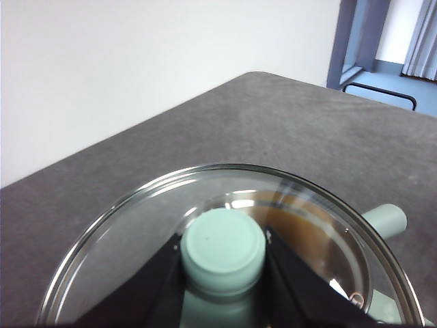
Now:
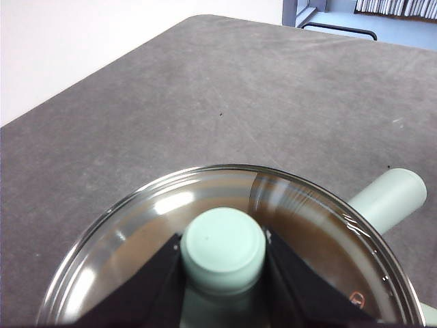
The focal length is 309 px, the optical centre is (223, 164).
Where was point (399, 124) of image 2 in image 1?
[414, 180]
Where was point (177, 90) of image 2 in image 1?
[231, 130]
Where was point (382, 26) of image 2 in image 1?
[425, 92]
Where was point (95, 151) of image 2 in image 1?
[166, 169]
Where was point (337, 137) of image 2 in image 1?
[359, 184]
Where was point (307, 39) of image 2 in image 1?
[345, 101]
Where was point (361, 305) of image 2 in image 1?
moved
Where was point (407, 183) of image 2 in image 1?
[394, 214]
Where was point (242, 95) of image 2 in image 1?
[284, 140]
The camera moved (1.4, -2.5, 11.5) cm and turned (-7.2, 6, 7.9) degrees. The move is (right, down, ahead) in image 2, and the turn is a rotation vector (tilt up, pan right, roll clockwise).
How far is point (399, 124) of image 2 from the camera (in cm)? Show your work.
In image 1: (414, 180)
Lens distortion: small
Corrected for the turn = (414, 180) rotated by (7.2, -6, -7.9) degrees = (371, 118)
Disparity in x = 371 − 399 = -28 px
Pixels from centre = 371 − 223 = 148 px
Depth = (focal length × move right − pixels from centre × move ahead) / disparity = (309 × 1.4 − 148 × 11.5) / (-28) = (432.6 − 1702) / (-28) = -1269.4 / (-28) = 45.3 cm
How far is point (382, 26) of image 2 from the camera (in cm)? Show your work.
In image 1: (425, 92)
Lens distortion: small
Corrected for the turn = (425, 92) rotated by (7.2, -6, -7.9) degrees = (375, 30)
Disparity in x = 375 − 382 = -7 px, too small to triangulate
Depth by eye ≈ 257.8 cm
